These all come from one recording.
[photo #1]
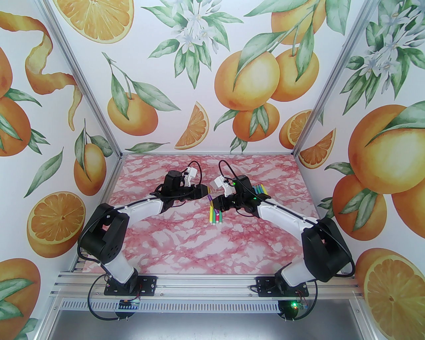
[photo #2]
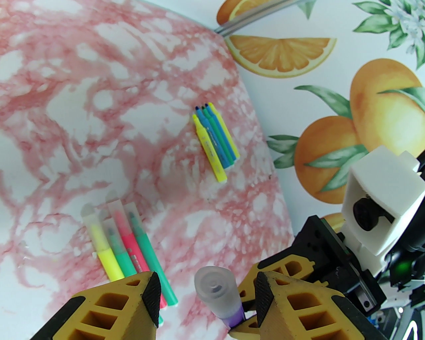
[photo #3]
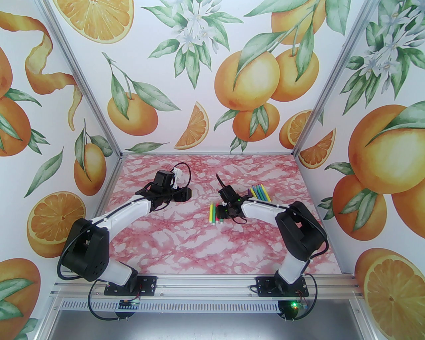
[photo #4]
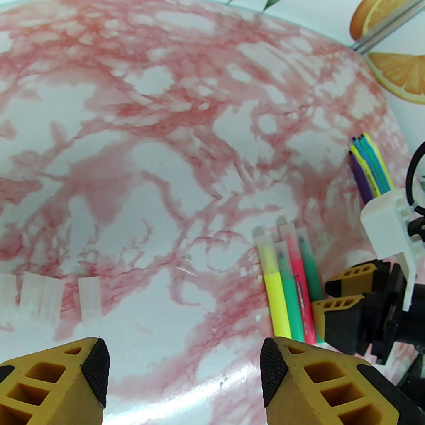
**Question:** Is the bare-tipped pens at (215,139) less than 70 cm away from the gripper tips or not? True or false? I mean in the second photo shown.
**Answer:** true

